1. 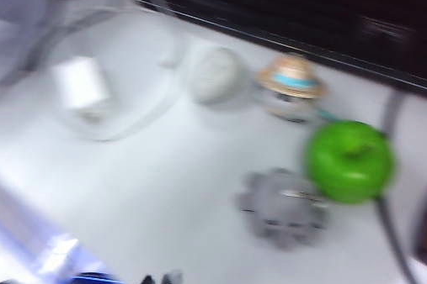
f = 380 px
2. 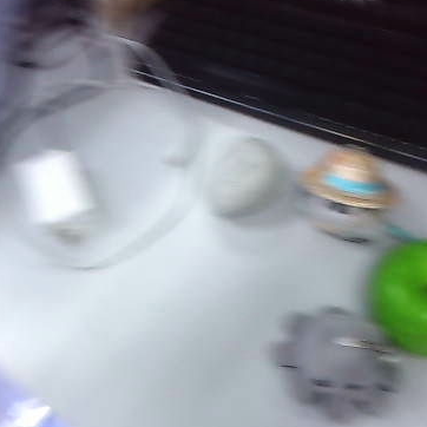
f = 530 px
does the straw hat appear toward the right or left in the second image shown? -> right
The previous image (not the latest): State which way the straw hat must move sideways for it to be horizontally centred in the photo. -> left
